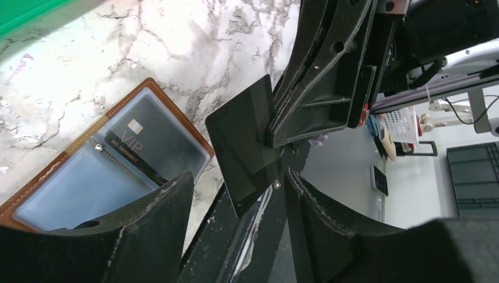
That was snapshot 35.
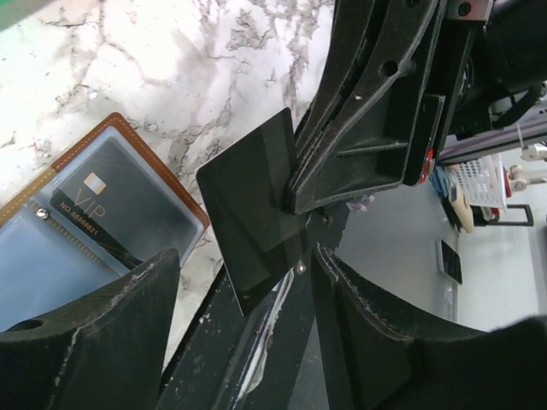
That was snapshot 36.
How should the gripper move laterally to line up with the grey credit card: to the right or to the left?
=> Left
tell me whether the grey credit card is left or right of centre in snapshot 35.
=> Left
